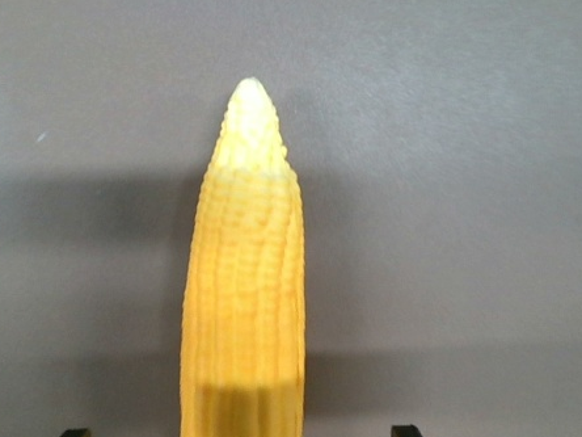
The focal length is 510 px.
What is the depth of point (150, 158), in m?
0.200
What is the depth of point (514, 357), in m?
0.210
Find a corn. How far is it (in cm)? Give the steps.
Position in the image: (243, 344)
Edge pixels: (182, 320), (304, 320)
Size in the image = 304 - 182 = 122 px
Real size ≈ 4.3 cm
Distance = focal length × real size / size in the image = 510 × 4.3 / 122 = 18.0 cm
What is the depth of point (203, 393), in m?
0.175
